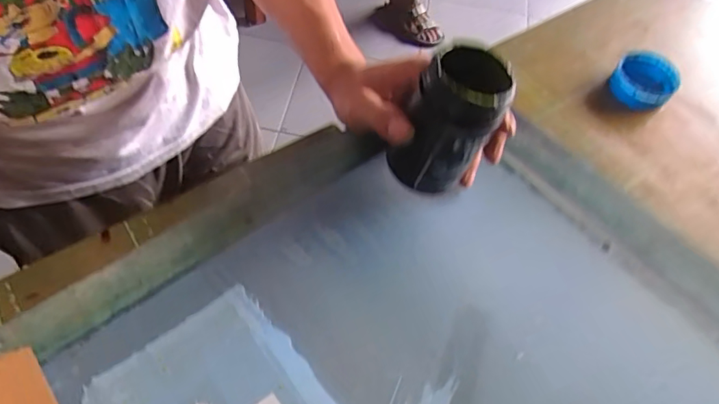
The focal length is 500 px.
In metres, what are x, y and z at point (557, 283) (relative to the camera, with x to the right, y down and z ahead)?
(0.139, 0.058, 0.355)

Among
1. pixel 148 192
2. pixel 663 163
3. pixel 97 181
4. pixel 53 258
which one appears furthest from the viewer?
pixel 148 192

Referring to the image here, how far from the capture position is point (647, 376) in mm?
313

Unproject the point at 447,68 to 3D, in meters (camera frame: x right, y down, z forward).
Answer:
(0.052, -0.080, 0.301)

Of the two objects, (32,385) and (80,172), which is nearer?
(32,385)

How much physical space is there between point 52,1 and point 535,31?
476 millimetres

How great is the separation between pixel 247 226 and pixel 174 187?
29.8cm

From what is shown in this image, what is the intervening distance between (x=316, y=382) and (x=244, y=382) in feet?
0.15

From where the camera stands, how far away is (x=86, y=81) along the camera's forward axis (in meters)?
0.36

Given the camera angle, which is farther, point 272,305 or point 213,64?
point 213,64

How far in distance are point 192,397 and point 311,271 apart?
10.9 cm

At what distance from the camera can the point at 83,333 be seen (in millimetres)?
328

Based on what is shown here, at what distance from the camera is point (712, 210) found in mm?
461

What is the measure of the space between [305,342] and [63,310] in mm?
164

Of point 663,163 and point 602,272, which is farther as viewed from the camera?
point 663,163

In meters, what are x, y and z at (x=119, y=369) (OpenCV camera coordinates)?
(-0.149, 0.104, 0.313)

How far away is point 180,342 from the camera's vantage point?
324 mm

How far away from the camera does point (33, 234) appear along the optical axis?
0.55m

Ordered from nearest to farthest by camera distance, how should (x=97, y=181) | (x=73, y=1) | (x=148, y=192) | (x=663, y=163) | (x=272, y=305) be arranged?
(x=73, y=1), (x=272, y=305), (x=663, y=163), (x=97, y=181), (x=148, y=192)

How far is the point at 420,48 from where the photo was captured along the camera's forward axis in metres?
1.80

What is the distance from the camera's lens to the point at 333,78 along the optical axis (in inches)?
16.50

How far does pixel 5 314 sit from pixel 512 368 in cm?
35.0

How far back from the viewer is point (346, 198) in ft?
1.27
